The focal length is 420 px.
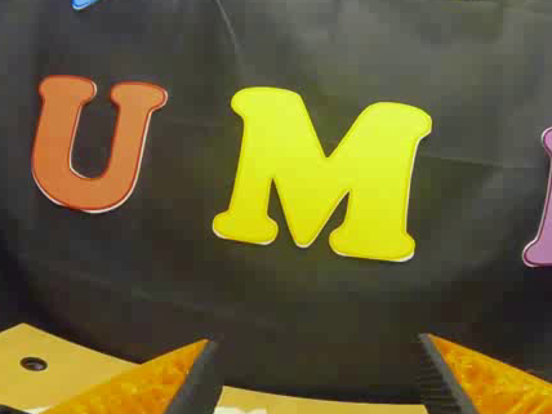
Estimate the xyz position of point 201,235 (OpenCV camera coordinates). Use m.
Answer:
(-0.138, 0.062, 0.757)

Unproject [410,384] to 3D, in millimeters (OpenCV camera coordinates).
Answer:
(265, 431, 753)

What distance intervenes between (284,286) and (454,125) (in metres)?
0.465

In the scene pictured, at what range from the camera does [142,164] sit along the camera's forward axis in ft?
2.462

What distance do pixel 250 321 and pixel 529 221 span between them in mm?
583

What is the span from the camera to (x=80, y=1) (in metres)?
0.712

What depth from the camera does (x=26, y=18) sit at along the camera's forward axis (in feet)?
2.340

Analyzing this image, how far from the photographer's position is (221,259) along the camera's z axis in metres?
0.759

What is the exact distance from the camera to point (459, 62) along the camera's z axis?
27.22 inches

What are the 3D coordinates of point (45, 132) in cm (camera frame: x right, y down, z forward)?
(-48.0, -15.7, 74.1)

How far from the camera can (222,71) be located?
0.731 m

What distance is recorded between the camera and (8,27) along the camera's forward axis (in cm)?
71.2

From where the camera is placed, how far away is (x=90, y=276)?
78.0 cm

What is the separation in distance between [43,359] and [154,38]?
2.543ft

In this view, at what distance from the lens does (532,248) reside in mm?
694

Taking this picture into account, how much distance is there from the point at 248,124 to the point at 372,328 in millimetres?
494

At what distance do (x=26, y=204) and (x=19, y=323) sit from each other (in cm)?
34.5

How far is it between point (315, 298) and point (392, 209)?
235 mm
